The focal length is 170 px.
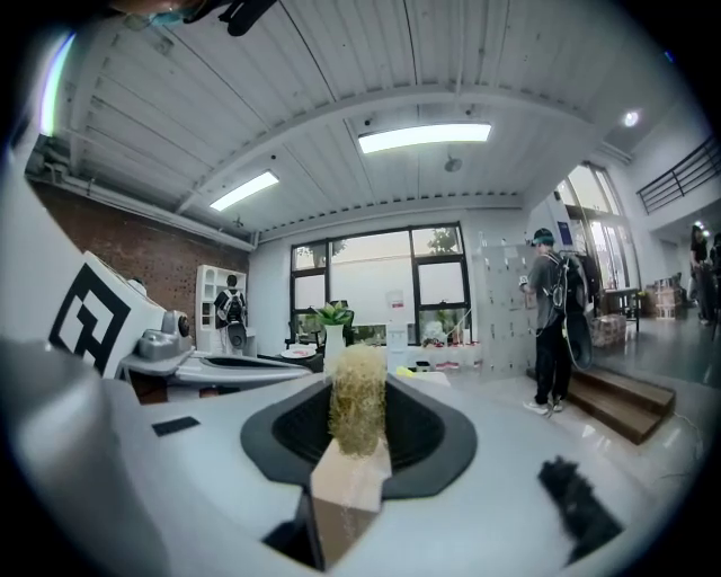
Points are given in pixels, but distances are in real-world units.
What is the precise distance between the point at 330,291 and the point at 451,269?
2.363 metres

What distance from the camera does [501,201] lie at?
2.339 m

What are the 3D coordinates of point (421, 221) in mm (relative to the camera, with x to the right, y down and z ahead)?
(1086, -1292, 2952)

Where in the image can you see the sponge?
(358,398)

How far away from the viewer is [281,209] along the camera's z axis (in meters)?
2.782

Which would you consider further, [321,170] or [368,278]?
[368,278]

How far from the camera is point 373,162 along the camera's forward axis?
1.924m

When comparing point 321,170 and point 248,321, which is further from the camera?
point 248,321

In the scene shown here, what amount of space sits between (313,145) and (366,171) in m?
0.806

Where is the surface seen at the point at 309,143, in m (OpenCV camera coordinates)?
(-0.628, -1.690, 1.540)

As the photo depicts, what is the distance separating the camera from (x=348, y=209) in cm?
300.8

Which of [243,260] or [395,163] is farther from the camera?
[243,260]

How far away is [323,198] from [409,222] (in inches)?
63.45

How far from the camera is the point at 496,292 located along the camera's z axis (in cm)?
198.0

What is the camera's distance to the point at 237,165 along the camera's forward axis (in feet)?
4.626

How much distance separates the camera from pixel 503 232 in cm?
242.6

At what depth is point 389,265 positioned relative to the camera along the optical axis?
317.1cm

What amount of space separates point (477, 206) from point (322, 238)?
3.070m
